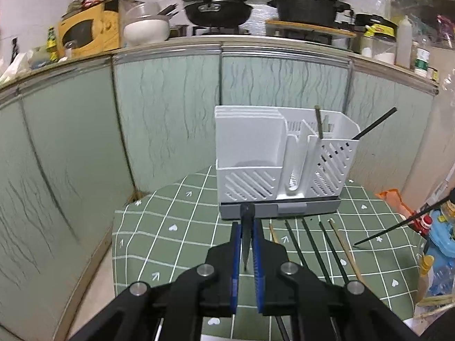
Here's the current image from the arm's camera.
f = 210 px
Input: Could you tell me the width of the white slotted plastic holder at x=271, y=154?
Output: 16.3 cm
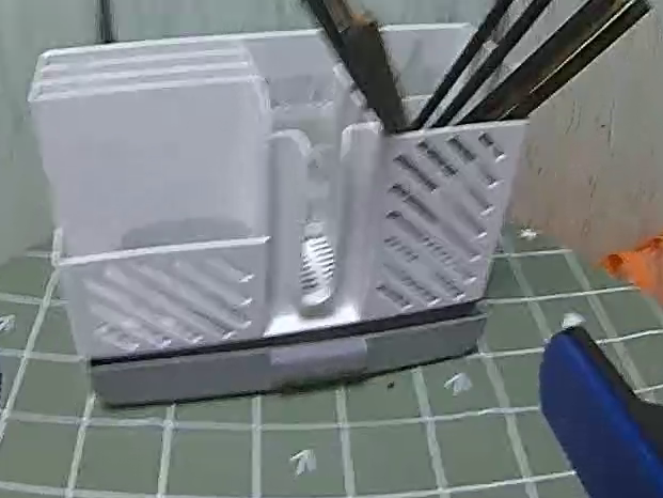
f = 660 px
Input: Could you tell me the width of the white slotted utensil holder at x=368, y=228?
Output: 16.5 cm
